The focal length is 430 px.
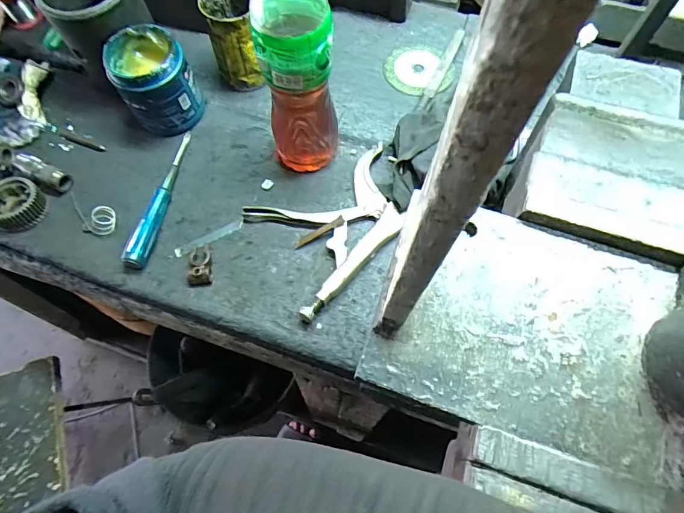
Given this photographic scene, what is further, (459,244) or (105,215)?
(105,215)

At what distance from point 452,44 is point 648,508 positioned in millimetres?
629

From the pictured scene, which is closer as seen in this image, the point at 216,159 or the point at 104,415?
the point at 216,159

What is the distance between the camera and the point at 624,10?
600 mm

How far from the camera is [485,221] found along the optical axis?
8.97 inches

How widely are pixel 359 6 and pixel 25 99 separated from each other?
490mm

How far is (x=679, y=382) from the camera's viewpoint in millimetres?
179

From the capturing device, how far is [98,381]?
4.220 feet

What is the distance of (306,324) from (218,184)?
8.60 inches

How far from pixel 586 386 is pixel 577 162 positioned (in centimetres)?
12.2

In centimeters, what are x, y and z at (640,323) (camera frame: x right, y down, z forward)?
(14.4, 3.2, 20.9)

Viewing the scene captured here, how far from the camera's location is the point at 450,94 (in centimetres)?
60.5

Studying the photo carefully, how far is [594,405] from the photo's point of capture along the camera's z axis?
19.5cm

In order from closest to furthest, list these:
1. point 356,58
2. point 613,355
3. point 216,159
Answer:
1. point 613,355
2. point 216,159
3. point 356,58

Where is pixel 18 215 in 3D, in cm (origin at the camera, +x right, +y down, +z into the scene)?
(-39.8, -5.0, 53.4)

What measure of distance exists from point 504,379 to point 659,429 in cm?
6.8

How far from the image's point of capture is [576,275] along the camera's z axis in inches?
8.57

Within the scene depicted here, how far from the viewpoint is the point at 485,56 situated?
64.6 centimetres

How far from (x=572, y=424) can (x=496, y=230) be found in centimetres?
9.7

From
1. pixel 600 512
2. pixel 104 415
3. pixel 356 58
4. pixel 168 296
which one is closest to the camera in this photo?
pixel 600 512

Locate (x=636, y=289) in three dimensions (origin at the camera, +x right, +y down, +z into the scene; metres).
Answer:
(0.146, 0.016, 0.215)

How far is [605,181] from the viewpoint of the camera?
23.4 cm

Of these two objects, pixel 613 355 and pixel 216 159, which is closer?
pixel 613 355
